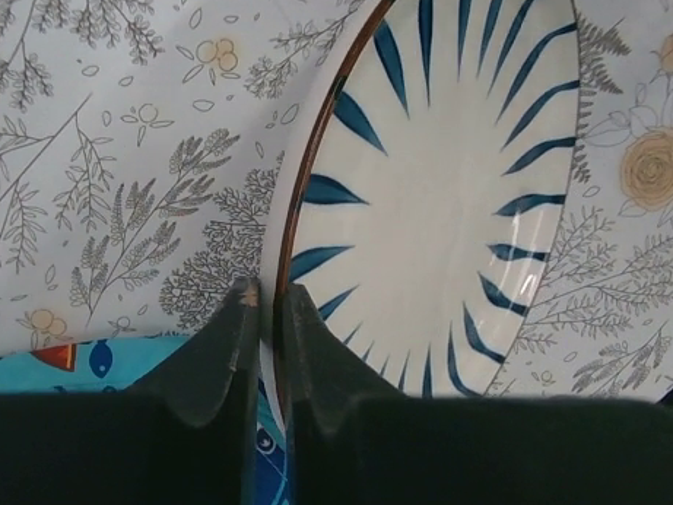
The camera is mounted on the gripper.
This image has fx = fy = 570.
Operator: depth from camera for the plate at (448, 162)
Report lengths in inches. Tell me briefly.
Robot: The camera sees the plate at (448, 162) at a depth of 8.2 in.
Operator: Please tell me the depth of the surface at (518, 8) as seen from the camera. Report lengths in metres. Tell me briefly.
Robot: The surface at (518, 8) has a depth from the camera of 0.210 m.
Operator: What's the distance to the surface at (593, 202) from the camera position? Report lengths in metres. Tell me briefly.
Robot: The surface at (593, 202) lies at roughly 0.303 m from the camera.
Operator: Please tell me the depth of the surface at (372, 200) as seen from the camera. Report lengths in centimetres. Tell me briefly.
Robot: The surface at (372, 200) has a depth from the camera of 17.8 cm.
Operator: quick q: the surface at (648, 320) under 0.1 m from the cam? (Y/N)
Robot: N
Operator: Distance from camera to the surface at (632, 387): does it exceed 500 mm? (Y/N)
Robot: N
